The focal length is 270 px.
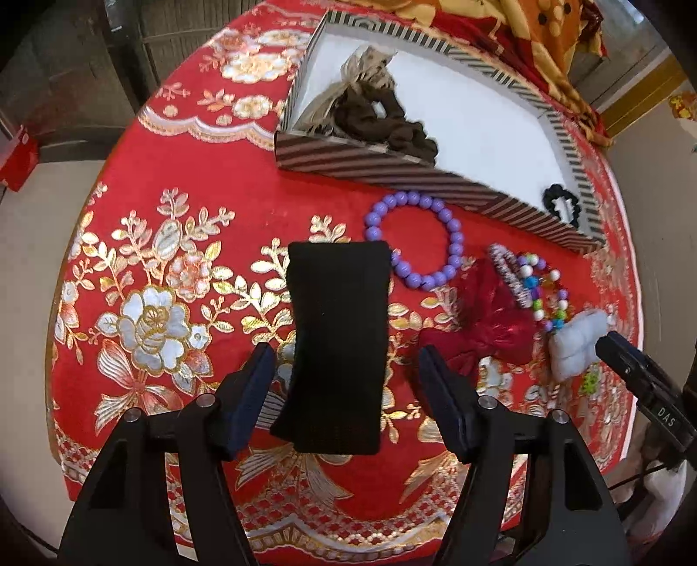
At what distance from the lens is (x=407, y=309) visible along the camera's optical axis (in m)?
0.159

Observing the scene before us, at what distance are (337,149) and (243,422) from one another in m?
0.137

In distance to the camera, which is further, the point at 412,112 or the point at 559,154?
the point at 559,154

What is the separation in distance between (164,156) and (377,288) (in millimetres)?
172

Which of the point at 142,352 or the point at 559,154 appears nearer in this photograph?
the point at 142,352

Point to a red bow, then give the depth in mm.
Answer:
(484,327), 146 mm

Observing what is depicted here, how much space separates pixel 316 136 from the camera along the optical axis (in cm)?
12.7

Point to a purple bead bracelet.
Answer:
(414, 240)

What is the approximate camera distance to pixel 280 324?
0.466ft

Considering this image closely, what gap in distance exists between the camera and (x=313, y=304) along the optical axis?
0.118m

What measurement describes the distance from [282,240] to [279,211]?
19 mm

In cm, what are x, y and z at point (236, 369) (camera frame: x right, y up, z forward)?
(-5.9, -4.6, 13.2)

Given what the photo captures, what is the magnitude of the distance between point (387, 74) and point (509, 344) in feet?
0.737

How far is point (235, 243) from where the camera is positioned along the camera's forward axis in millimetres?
146

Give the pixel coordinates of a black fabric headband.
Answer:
(337, 343)

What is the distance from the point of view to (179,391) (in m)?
0.122

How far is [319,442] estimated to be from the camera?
11.1 cm

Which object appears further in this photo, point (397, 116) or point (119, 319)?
point (397, 116)

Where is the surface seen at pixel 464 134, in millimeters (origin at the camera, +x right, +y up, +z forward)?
(112, 141, 205)

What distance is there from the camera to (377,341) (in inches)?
4.74
